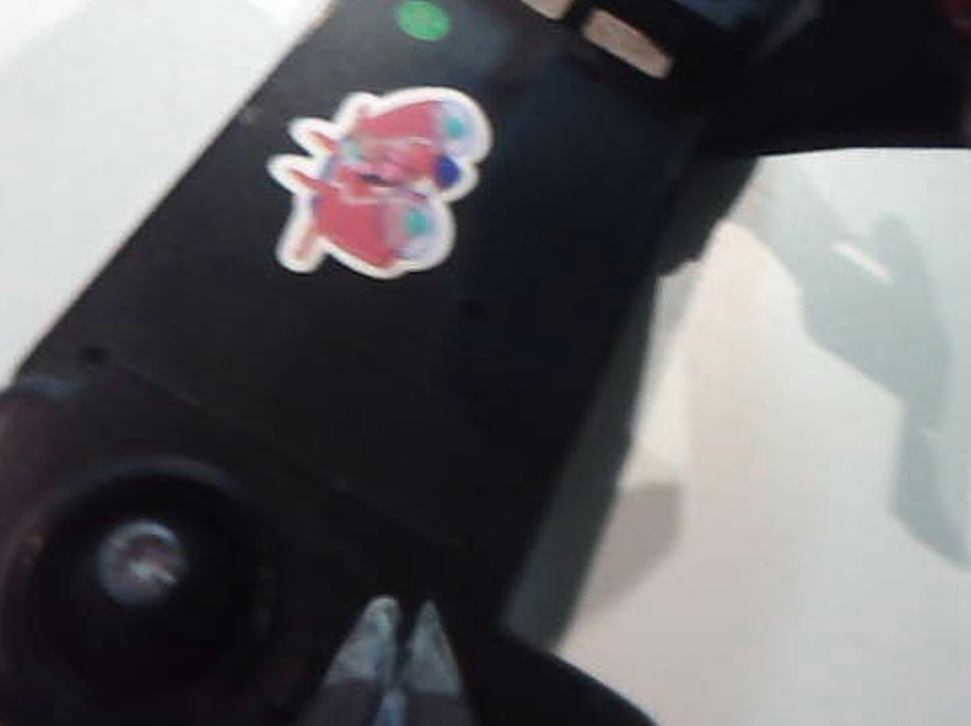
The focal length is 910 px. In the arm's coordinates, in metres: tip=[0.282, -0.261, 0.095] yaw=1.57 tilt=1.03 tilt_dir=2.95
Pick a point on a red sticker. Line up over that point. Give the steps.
Red sticker: pixel (378, 180)
Spot straight below the gripper: (308, 691)
Error right in the image ≈ -0.001 m
Error up in the image ≈ 0.081 m
Image right, in the arm's axes = (cos(yaw), sin(yaw)) = (cos(1.57), sin(1.57)) = (0.001, 1.000)
Image up, in the arm's axes = (-sin(yaw), cos(yaw)) = (-1.000, 0.001)
Move = error right · image right + error up · image up = -0.001 · (0.001, 1.000) + 0.081 · (-1.000, 0.001) = (-0.081, -0.001) m
Target = tip + move = (0.282, -0.261) + (-0.081, -0.001) = (0.201, -0.262) m
Distance to move = √((-0.081)² + (-0.001)²) = 0.081 m
Already lined up (within 0.02 m)? 0.081 ≥ 0.02, so no
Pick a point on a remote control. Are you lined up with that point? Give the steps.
Remote control: pixel (435, 297)
Spot straight below the gripper: (308, 691)
Error right in the image ≈ 0.010 m
Error up in the image ≈ 0.059 m
Image right, in the arm's axes = (cos(yaw), sin(yaw)) = (cos(1.57), sin(1.57)) = (0.001, 1.000)
Image up, in the arm's axes = (-sin(yaw), cos(yaw)) = (-1.000, 0.001)
Move = error right · image right + error up · image up = 0.010 · (0.001, 1.000) + 0.059 · (-1.000, 0.001) = (-0.059, 0.010) m
Target = tip + move = (0.282, -0.261) + (-0.059, 0.010) = (0.223, -0.251) m
Distance to move = √((-0.059)² + 0.010²) = 0.060 m
Lined up (within 0.02 m)? 0.060 ≥ 0.02, so no
